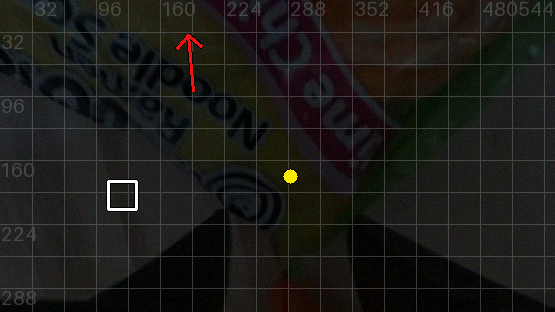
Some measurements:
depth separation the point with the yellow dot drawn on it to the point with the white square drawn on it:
4.1 centimeters
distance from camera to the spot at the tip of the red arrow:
7.5 centimeters
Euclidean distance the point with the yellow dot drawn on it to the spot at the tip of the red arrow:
3.9 centimeters
